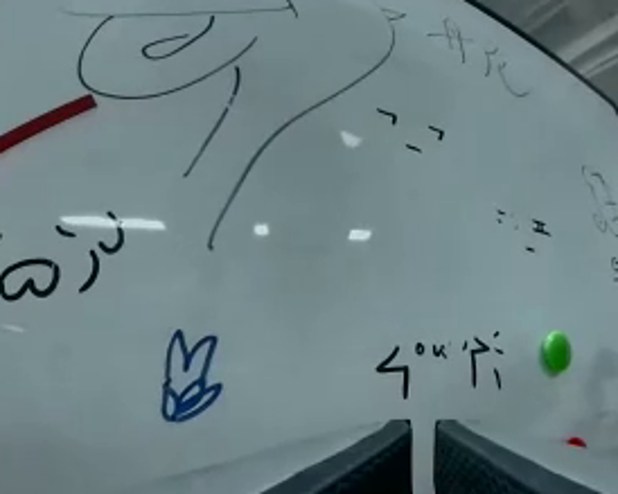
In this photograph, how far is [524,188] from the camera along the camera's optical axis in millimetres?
262

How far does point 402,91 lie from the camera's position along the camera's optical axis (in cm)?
25.9

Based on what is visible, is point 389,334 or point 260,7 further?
point 260,7

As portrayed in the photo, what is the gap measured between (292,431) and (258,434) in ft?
0.048

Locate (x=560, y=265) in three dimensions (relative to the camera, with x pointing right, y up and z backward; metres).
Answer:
(0.212, -0.015, -0.237)

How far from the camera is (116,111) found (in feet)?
0.596

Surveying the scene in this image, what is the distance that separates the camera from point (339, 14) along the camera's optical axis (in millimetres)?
278

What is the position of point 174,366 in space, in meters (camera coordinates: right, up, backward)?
(-0.058, -0.049, -0.143)

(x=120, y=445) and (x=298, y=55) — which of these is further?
(x=298, y=55)

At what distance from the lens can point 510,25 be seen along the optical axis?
427 mm

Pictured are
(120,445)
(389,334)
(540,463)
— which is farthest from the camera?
(389,334)

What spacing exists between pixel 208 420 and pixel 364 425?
0.070 m

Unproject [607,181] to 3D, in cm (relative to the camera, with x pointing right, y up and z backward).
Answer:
(39.4, 9.5, -33.9)

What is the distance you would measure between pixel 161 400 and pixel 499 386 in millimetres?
182

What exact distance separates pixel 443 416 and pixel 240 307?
11.9 centimetres

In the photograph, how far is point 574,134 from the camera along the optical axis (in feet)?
1.157

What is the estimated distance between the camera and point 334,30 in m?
0.266

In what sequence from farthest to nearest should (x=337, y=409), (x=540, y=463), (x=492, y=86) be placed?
1. (x=492, y=86)
2. (x=337, y=409)
3. (x=540, y=463)

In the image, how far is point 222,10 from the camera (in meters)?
0.237

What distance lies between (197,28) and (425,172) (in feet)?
0.625

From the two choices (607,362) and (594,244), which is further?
(594,244)

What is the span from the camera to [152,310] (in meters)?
0.150

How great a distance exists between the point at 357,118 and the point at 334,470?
0.215m
